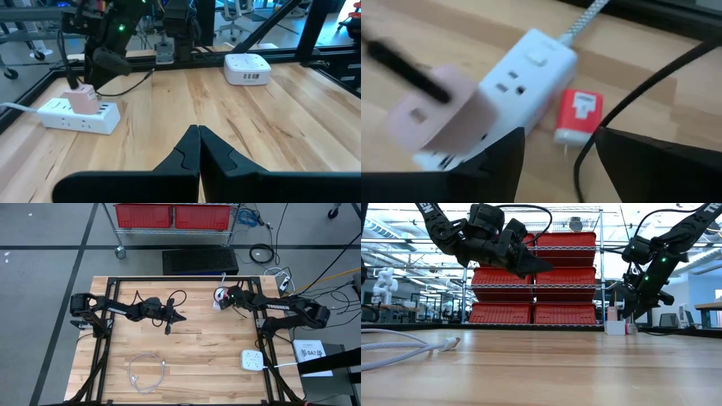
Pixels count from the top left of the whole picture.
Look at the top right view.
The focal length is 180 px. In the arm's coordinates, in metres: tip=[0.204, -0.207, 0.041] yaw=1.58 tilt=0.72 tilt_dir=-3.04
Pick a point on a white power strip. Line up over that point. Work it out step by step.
White power strip: pixel (524, 73)
Going straight down, the gripper lands at: (559, 143)
Gap right in the picture ≈ -0.024 m
Gap up in the picture ≈ 0.047 m
Picture right, in the arm's axes = (cos(yaw), sin(yaw)) = (cos(1.58), sin(1.58)) = (-0.009, 1.000)
Picture up, in the arm's axes = (-sin(yaw), cos(yaw)) = (-1.000, -0.009)
Move = gap right × picture right + gap up × picture up = -0.024 × (-0.009, 1.000) + 0.047 × (-1.000, -0.009) = (-0.047, -0.024) m
New position = tip + move = (0.204, -0.207) + (-0.047, -0.024) = (0.157, -0.231) m
Distance to move = √((-0.047)² + (-0.024)²) = 0.053 m
Lined up to begin with (within 0.02 m)? 0.053 ≥ 0.02, so no
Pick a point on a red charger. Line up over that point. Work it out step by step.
Red charger: pixel (578, 115)
Going straight down, the gripper lands at: (559, 143)
Gap right in the picture ≈ 0.016 m
Gap up in the picture ≈ 0.022 m
Picture right, in the arm's axes = (cos(yaw), sin(yaw)) = (cos(1.58), sin(1.58)) = (-0.009, 1.000)
Picture up, in the arm's axes = (-sin(yaw), cos(yaw)) = (-1.000, -0.009)
Move = gap right × picture right + gap up × picture up = 0.016 × (-0.009, 1.000) + 0.022 × (-1.000, -0.009) = (-0.022, 0.016) m
New position = tip + move = (0.204, -0.207) + (-0.022, 0.016) = (0.182, -0.191) m
Distance to move = √((-0.022)² + 0.016²) = 0.027 m
Lined up to begin with (within 0.02 m)? 0.027 ≥ 0.02, so no
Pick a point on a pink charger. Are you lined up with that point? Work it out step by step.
Pink charger: pixel (440, 113)
Going straight down, the gripper lands at: (559, 143)
Gap right in the picture ≈ -0.055 m
Gap up in the picture ≈ 0.005 m
Picture right, in the arm's axes = (cos(yaw), sin(yaw)) = (cos(1.58), sin(1.58)) = (-0.009, 1.000)
Picture up, in the arm's axes = (-sin(yaw), cos(yaw)) = (-1.000, -0.009)
Move = gap right × picture right + gap up × picture up = -0.055 × (-0.009, 1.000) + 0.005 × (-1.000, -0.009) = (-0.005, -0.055) m
New position = tip + move = (0.204, -0.207) + (-0.005, -0.055) = (0.199, -0.262) m
Distance to move = √((-0.005)² + (-0.055)²) = 0.055 m
Lined up (within 0.02 m)? 0.055 ≥ 0.02, so no
